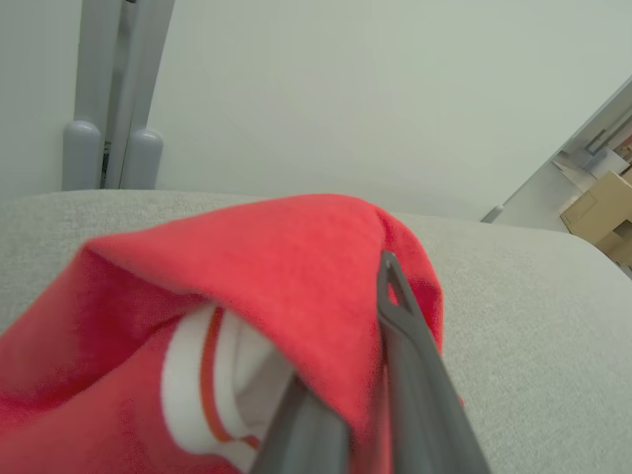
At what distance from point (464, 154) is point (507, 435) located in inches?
27.35

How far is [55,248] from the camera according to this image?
21.5 cm

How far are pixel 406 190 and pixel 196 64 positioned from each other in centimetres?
50.1

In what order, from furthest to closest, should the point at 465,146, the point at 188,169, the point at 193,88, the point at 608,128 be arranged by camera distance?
the point at 608,128 → the point at 465,146 → the point at 188,169 → the point at 193,88

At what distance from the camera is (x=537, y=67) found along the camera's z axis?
66.3 centimetres

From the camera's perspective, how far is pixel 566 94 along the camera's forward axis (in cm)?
74.0

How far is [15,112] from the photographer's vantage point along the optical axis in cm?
46.8

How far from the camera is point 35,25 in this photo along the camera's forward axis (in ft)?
1.36

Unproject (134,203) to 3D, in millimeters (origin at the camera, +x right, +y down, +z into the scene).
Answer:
(-127, -24, 263)

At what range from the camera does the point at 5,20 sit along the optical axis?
1.317 ft

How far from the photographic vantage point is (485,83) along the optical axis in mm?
656

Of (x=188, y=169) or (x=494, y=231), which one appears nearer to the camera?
(x=494, y=231)

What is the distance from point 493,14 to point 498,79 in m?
0.13

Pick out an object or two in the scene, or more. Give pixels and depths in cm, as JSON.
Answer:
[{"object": "seat", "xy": [577, 331], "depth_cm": 35.6}]

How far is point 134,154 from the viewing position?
1.801ft

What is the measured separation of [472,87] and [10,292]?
2.369ft

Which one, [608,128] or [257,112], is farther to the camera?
[608,128]

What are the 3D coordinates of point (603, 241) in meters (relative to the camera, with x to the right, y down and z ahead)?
(1.710, 0.020, 1.884)
